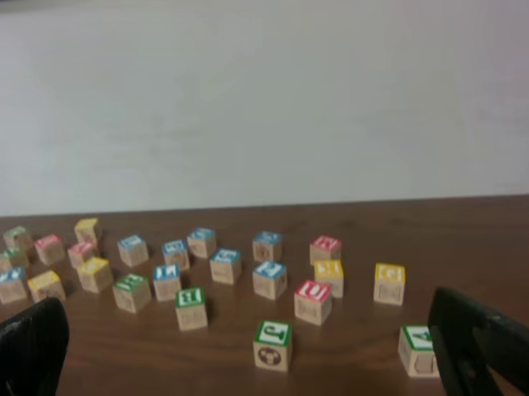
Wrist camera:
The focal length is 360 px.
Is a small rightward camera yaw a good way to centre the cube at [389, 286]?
Yes
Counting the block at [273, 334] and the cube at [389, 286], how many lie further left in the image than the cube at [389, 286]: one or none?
One
